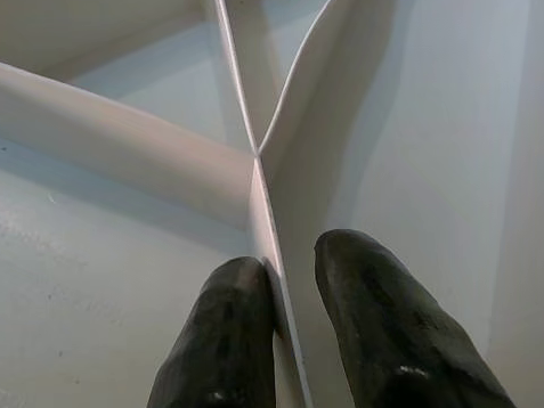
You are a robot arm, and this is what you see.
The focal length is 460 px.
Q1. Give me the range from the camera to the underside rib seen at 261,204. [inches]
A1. roughly 3.9 inches

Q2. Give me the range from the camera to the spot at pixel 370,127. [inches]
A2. roughly 6.0 inches

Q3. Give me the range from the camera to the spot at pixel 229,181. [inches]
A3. roughly 4.3 inches

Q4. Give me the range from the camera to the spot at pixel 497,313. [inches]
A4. roughly 4.6 inches

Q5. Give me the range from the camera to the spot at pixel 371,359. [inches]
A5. roughly 2.6 inches

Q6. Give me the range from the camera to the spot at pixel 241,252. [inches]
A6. roughly 4.7 inches

